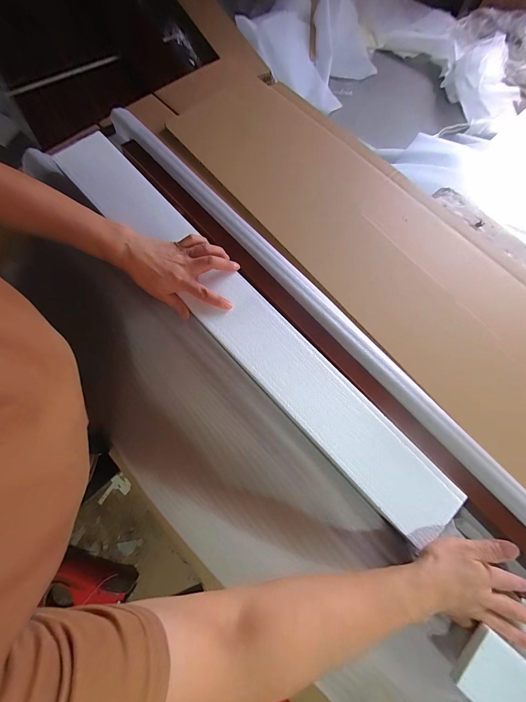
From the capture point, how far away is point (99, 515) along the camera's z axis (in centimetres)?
54.5

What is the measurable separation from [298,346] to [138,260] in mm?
252

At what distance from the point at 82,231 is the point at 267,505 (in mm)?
449

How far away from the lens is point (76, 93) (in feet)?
4.383

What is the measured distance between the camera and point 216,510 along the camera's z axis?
17.30 inches

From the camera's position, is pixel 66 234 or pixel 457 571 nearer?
pixel 457 571

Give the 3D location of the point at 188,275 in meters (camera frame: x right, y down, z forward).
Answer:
(-0.108, -0.110, 0.398)

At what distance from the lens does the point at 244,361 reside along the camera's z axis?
0.394 m

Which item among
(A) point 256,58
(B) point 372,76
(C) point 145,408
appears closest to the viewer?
(C) point 145,408

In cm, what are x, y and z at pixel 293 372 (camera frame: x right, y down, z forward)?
(4.4, 3.2, 39.5)

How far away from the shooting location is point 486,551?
0.319 m

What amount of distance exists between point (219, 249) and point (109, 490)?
1.720ft

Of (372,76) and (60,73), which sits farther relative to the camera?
(372,76)

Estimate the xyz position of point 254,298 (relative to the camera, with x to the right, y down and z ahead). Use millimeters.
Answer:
(-13, -80, 417)

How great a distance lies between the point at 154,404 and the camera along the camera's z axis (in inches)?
19.99

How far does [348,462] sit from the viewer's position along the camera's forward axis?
1.199 ft

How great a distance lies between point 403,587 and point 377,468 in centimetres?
12.1

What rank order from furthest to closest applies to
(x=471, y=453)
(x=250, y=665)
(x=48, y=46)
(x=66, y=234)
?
(x=48, y=46) > (x=471, y=453) > (x=66, y=234) > (x=250, y=665)

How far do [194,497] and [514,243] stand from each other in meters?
1.039

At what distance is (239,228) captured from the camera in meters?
0.459

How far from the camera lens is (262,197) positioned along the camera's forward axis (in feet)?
3.210

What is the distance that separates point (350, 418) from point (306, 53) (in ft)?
7.028

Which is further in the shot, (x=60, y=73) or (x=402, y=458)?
(x=60, y=73)
